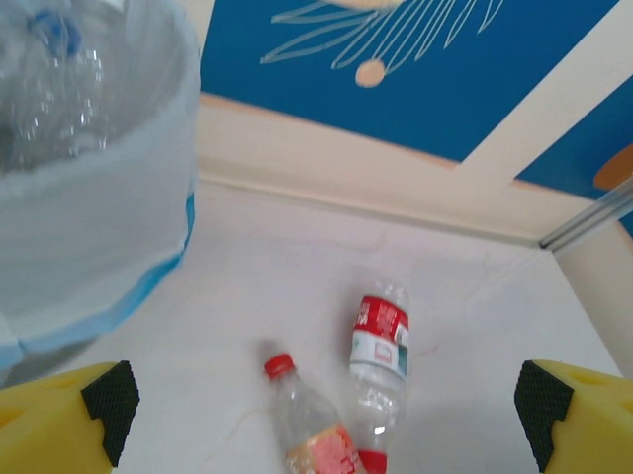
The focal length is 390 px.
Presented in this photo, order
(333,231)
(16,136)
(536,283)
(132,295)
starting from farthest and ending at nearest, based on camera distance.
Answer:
(536,283), (333,231), (16,136), (132,295)

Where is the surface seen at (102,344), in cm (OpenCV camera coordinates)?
(-20.6, 10.3, 37.0)

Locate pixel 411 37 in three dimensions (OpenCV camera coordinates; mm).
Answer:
(106, -223, 431)

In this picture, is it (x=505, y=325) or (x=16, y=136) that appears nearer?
(x=16, y=136)

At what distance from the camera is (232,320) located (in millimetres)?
441

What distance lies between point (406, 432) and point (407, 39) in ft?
1.48

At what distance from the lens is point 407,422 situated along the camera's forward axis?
1.510 feet

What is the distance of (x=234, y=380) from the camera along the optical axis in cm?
40.3

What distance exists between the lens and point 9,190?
133 mm

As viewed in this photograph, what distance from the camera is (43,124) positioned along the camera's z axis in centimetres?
30.8

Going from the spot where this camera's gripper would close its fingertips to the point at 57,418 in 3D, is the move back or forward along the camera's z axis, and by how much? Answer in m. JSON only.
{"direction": "back", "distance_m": 0.023}

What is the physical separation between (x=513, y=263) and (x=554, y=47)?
16.20 inches

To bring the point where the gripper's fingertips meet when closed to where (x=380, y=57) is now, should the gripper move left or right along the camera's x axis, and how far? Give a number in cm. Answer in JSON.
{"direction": "right", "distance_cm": 7.1}

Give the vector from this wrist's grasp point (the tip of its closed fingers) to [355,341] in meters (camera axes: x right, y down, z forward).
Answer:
(0.043, 0.087, 0.359)

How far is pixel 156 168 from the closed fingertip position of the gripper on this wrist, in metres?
0.15

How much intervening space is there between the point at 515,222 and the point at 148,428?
74.3 cm

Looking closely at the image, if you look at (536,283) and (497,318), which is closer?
(497,318)

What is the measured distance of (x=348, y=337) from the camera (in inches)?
19.41

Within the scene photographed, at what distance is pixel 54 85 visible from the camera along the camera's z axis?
0.29m

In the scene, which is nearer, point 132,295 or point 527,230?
point 132,295

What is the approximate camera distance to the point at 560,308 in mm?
732

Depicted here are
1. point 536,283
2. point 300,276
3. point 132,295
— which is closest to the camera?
point 132,295

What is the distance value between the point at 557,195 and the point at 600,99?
0.738ft

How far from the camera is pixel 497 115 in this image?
1.789ft

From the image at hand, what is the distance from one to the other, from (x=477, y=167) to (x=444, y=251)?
15.2 centimetres

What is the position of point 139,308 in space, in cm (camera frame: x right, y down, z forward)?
(-18.5, 7.6, 40.5)

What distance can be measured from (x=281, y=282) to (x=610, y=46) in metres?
0.51
